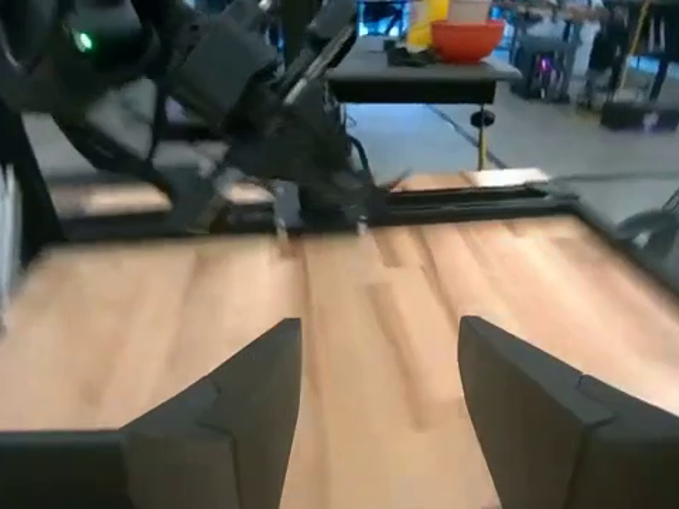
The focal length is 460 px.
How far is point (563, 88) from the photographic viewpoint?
4.45 metres

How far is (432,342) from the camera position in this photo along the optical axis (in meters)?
0.44

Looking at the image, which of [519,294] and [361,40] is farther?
[361,40]

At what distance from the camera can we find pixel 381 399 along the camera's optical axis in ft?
1.25

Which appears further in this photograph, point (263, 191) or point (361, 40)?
point (361, 40)

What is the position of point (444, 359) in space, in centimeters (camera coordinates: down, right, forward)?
(9.6, 9.6, 41.8)

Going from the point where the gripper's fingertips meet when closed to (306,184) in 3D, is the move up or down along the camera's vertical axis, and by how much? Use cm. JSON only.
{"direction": "up", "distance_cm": 6.7}

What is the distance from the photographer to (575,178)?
2.92 metres

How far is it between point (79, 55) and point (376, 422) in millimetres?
312

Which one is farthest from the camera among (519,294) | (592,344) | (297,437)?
(519,294)

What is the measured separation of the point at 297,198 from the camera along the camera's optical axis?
0.66 meters

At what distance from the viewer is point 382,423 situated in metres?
0.36

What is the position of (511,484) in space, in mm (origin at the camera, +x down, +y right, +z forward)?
(41, 30, 80)

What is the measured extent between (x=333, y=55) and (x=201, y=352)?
11.18 inches

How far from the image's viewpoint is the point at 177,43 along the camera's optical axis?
277 mm

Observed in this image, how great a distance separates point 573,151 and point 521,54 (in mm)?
1871

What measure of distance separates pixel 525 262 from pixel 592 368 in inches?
7.00

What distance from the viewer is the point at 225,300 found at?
0.50 m

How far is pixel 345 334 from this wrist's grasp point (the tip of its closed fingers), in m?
0.35

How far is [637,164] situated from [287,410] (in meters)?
3.71

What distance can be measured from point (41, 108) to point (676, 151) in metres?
4.09

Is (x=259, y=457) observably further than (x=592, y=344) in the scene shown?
No

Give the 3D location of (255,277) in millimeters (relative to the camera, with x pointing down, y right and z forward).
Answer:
(27, -98, 535)

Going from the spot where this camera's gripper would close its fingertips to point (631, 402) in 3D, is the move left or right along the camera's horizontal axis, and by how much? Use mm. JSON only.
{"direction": "right", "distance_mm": 31}

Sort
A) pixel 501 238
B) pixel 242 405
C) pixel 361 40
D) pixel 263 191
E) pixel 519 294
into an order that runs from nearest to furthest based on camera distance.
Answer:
pixel 242 405 < pixel 519 294 < pixel 501 238 < pixel 263 191 < pixel 361 40

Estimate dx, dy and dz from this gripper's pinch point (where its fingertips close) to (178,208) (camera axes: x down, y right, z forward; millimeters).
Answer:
(-49, -115, 188)

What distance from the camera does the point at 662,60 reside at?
3.95 metres
